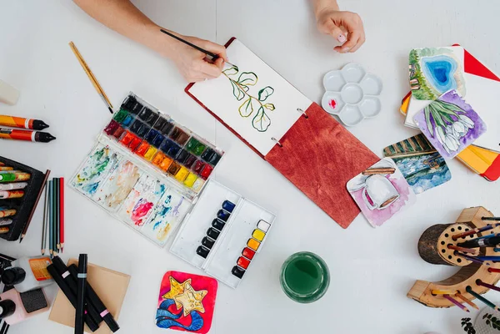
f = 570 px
Depth reading at the watercolor palette with paint smears at column 132, row 192? Reply in plain English. Answer: Looks like 103.9 centimetres.
I'd like the distance from the camera to the red sketchbook cover at column 317, row 159. Reply in plain English. Answer: Looks like 103.7 centimetres.
Camera distance of the white sketchbook page at column 231, row 104? Reply in plain English. Answer: It's 105.2 centimetres away.
does the open watercolor palette lid at column 147, row 169 exceed 60 centimetres in distance from the camera Answer: yes
How far does the camera sit from the point at column 282, row 114? Reply in plain English. Answer: Estimated at 104.9 centimetres.
What's the distance between the open watercolor palette lid at column 147, row 169 and the white sketchbook page at column 231, row 104? Reply in plain English. Answer: Just about 19.6 centimetres.
